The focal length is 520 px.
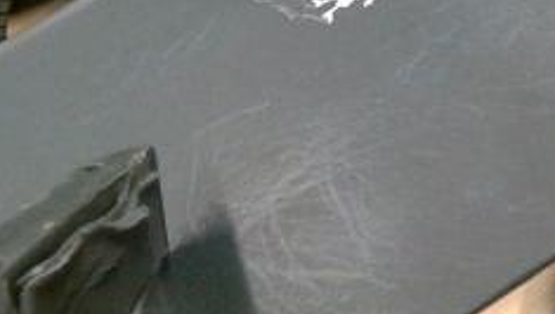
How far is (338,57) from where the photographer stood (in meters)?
0.11

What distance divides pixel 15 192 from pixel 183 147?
0.05 metres

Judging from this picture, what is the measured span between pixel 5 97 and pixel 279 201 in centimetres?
10.9

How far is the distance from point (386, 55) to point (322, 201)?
0.03 meters

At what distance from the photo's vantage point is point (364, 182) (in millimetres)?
90

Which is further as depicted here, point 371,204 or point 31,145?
point 31,145

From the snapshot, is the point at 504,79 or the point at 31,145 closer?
the point at 504,79

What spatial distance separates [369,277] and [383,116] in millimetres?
30

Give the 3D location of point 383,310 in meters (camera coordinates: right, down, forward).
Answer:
(0.016, 0.023, 0.078)

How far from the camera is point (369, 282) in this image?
0.266 feet

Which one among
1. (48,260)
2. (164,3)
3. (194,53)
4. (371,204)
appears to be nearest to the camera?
(48,260)

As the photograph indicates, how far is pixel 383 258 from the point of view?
82 mm

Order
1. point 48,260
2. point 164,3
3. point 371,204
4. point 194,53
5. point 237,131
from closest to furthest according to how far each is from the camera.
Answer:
1. point 48,260
2. point 371,204
3. point 237,131
4. point 194,53
5. point 164,3

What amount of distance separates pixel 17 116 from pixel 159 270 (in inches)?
3.18

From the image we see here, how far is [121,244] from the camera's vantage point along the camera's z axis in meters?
0.08

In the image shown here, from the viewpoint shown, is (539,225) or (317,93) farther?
(317,93)

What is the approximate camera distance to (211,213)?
0.10 m

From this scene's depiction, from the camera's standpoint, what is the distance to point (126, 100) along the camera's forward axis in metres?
0.14

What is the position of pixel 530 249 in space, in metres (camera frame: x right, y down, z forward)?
(0.037, 0.014, 0.072)

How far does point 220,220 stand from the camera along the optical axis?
100mm

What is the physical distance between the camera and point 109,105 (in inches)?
5.42

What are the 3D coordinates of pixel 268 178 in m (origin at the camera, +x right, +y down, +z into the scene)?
(-0.001, 0.004, 0.099)

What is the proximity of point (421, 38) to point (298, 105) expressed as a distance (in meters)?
0.03
